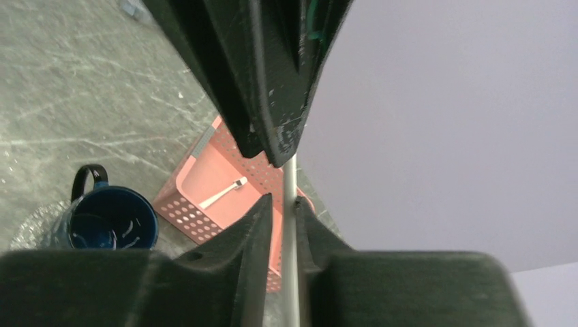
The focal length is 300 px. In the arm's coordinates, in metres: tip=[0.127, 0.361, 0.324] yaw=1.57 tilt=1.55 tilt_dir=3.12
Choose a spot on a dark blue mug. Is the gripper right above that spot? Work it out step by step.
Dark blue mug: at (107, 221)
Going straight down, the gripper lands at: (59, 299)
Offset right in the image ~ 0.007 m
Offset up in the image ~ 0.087 m
Image right, in the arm's axes = (cos(yaw), sin(yaw)) = (cos(1.57), sin(1.57)) = (0.001, 1.000)
Image up, in the arm's axes = (-sin(yaw), cos(yaw)) = (-1.000, 0.001)
Move = offset right * image right + offset up * image up = 0.007 * (0.001, 1.000) + 0.087 * (-1.000, 0.001) = (-0.087, 0.007) m
Goal = tip + move = (0.127, 0.361) + (-0.087, 0.007) = (0.040, 0.368) m
Length of the move = sqrt((-0.087)**2 + 0.007**2) = 0.087 m
Lined up (within 0.02 m)? 0.087 >= 0.02, so no
